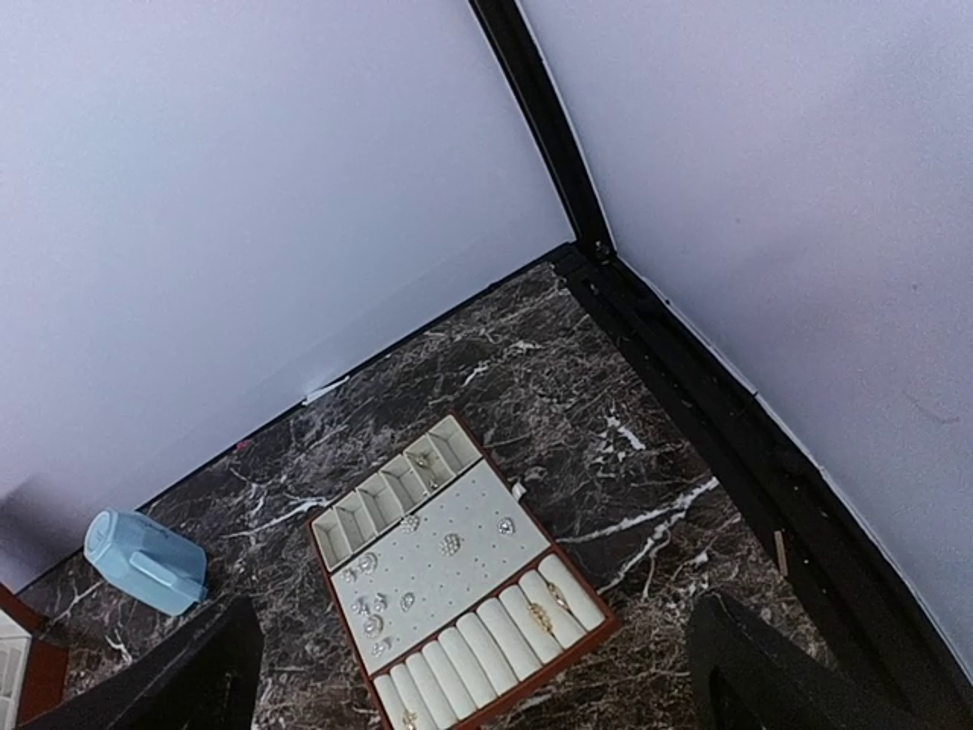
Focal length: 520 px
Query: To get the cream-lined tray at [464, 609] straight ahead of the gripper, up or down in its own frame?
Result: Down.
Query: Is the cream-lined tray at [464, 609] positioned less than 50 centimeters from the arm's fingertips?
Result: Yes.
